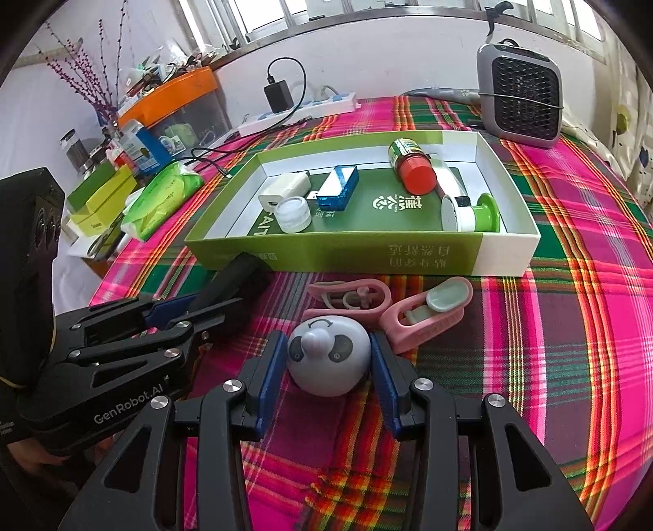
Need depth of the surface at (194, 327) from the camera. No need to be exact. That's 5 inches.
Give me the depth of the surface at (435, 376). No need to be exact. That's 4 inches.
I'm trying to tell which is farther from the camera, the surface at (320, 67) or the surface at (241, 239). It would be the surface at (320, 67).
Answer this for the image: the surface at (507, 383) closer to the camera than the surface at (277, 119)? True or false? True
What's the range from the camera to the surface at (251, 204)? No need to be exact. About 10 inches.
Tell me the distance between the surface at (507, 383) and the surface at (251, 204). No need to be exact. Somewhere around 10 inches.
